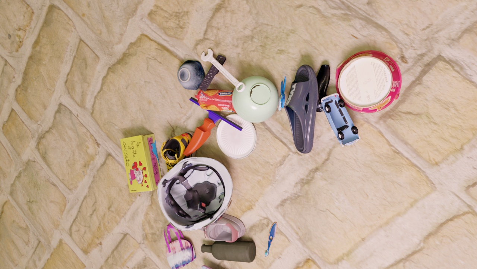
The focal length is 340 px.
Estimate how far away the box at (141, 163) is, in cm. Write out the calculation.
Edges: (136, 135), (146, 191)
Physical size across the view ≈ 22.4 cm
Size in the image = √((146 - 136)² + (191 - 135)²) = 57 px
Depth = focal length × physical size / size in the image = 340 × 22.4 / 57 = 133.6 cm
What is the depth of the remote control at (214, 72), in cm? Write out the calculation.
Edges: (223, 55), (201, 90)
Physical size across the view ≈ 13.6 cm
Size in the image = √((223 - 201)² + (90 - 55)²) = 41 px
Depth = focal length × physical size / size in the image = 340 × 13.6 / 41 = 112.8 cm
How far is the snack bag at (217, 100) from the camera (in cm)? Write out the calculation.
Edges: (195, 97), (232, 99)
Physical size across the view ≈ 12.5 cm
Size in the image = √((232 - 195)² + (99 - 97)²) = 37 px
Depth = focal length × physical size / size in the image = 340 × 12.5 / 37 = 114.9 cm
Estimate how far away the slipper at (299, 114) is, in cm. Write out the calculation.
Edges: (306, 64), (298, 150)
Physical size across the view ≈ 25.7 cm
Size in the image = √((306 - 298)² + (150 - 64)²) = 86 px
Depth = focal length × physical size / size in the image = 340 × 25.7 / 86 = 101.6 cm
